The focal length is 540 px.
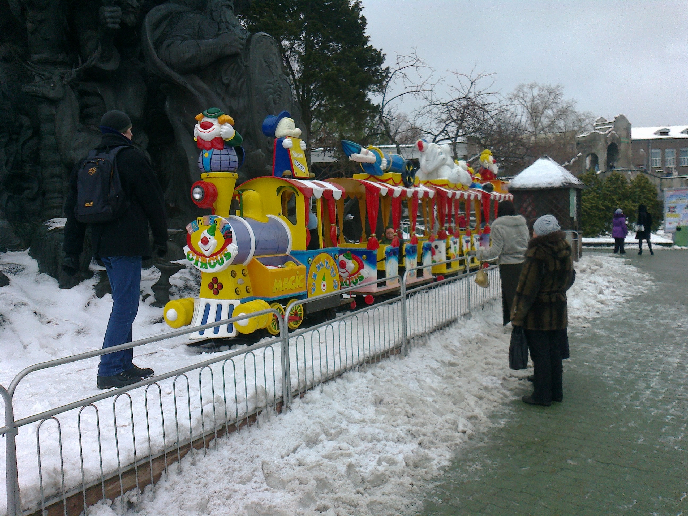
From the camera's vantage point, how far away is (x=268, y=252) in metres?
6.57

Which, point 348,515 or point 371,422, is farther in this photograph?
point 371,422

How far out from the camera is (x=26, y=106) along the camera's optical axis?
9.80 metres

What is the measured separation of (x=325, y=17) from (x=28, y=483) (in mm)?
21689

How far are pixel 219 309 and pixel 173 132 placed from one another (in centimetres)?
601

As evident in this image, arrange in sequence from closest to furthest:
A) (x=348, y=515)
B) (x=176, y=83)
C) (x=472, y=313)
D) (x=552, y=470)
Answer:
1. (x=348, y=515)
2. (x=552, y=470)
3. (x=472, y=313)
4. (x=176, y=83)

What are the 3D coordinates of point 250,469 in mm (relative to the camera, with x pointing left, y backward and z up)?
(610, -3539, -1381)

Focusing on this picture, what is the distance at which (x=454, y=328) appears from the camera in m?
7.42

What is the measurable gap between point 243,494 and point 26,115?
922cm

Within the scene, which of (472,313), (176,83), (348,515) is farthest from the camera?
(176,83)

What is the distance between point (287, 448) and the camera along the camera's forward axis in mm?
3793

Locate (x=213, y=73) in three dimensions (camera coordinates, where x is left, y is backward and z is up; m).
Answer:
(2.47, -10.28, 3.49)

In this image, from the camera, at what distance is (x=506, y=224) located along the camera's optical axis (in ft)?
23.8

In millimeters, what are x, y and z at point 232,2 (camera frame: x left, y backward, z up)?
(2326, -11375, 5349)

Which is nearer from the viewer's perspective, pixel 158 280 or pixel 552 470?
pixel 552 470

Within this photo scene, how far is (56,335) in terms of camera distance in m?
6.97

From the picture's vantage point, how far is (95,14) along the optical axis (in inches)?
378

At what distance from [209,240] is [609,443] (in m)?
4.30

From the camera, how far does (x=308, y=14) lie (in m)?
20.9

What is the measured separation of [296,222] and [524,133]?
1973cm

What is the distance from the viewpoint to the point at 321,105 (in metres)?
20.8

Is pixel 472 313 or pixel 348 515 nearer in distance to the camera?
pixel 348 515

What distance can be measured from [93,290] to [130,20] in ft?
15.5
